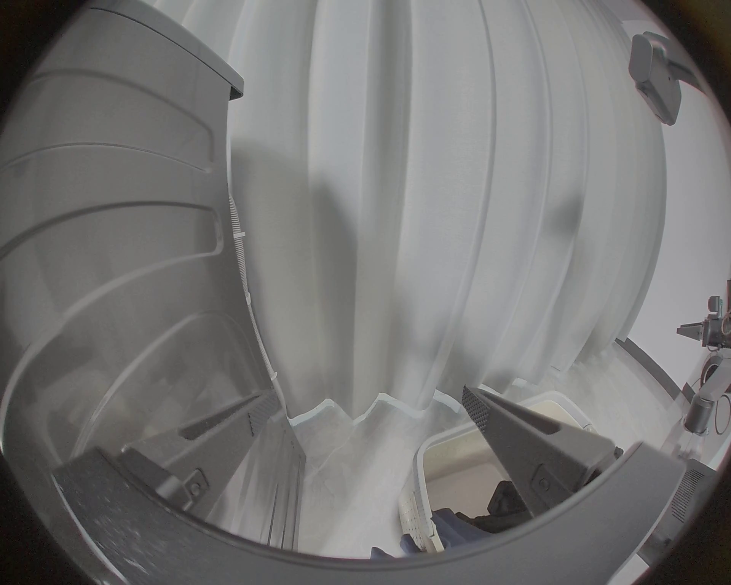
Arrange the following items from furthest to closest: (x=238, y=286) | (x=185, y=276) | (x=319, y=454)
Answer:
(x=319, y=454)
(x=238, y=286)
(x=185, y=276)

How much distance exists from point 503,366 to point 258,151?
94.4cm

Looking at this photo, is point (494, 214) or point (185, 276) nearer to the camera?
point (185, 276)

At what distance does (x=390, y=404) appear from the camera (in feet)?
2.200

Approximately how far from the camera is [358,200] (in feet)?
1.022

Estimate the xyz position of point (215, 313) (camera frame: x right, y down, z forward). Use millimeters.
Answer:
(-153, 21, 173)

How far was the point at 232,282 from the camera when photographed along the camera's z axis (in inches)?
8.14

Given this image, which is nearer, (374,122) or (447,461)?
(374,122)

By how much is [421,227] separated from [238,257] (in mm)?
360

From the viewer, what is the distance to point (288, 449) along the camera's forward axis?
338mm

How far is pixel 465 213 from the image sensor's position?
1.156 ft

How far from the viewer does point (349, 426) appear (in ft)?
1.930

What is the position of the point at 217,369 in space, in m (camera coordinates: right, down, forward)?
(-0.153, 0.080, 0.168)

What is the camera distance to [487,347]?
0.520 metres

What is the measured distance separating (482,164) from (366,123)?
8.81 inches

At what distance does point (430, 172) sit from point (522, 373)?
0.892 meters

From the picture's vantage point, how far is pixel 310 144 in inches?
13.08
